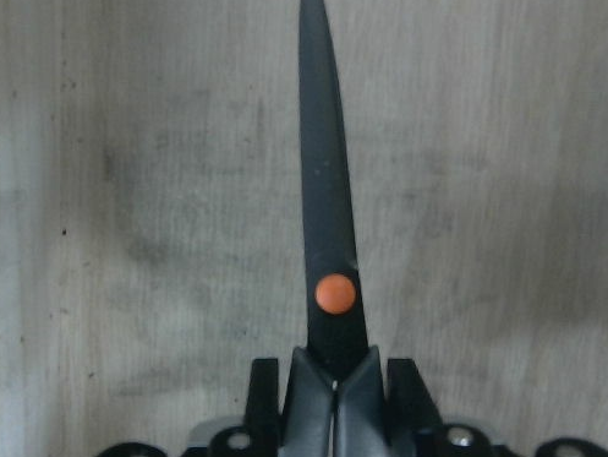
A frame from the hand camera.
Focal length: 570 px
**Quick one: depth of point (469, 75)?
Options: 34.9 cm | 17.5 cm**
17.5 cm

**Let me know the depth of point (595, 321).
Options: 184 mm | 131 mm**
184 mm

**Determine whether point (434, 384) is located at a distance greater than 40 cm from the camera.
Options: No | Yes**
No

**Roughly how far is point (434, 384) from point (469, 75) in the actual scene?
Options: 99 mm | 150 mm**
99 mm

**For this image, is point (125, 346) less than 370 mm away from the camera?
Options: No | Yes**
Yes

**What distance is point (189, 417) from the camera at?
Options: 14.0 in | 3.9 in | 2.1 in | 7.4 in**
7.4 in

